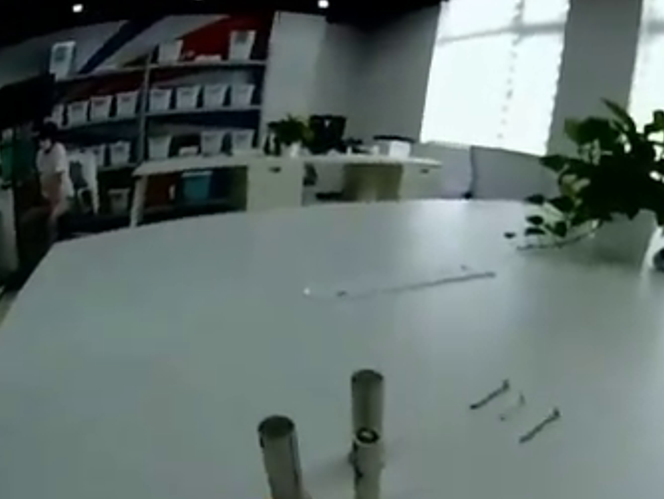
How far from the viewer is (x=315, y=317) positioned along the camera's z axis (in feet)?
1.510

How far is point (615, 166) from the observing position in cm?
74.5

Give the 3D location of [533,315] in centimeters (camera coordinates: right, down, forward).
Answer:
(24.5, 7.7, 46.7)

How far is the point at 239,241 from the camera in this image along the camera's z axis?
0.776 meters

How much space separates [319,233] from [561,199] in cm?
49.1

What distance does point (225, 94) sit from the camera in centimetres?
495.5

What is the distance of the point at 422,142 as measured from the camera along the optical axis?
14.769ft

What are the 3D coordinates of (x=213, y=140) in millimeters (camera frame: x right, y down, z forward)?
(-1537, -1380, 5054)

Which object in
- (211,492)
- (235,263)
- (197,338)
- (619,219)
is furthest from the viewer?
(619,219)

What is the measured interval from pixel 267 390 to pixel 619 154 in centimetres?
84.9

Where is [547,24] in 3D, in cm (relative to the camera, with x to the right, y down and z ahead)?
(157.9, -198.6, 285.5)

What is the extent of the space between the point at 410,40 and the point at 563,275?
15.894 feet

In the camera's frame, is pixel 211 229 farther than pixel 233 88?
No

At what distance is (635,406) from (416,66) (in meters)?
4.927

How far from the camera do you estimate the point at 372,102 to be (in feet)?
17.978

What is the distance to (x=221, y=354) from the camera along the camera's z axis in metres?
0.383

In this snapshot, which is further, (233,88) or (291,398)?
(233,88)

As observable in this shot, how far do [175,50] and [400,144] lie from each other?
3.139 meters

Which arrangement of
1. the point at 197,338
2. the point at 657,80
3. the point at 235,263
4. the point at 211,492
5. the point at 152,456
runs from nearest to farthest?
the point at 211,492 < the point at 152,456 < the point at 197,338 < the point at 235,263 < the point at 657,80

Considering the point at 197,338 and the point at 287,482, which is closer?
the point at 287,482

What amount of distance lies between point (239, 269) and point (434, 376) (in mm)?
368

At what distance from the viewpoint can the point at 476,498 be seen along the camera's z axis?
0.682 feet

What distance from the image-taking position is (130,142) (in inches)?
183.68
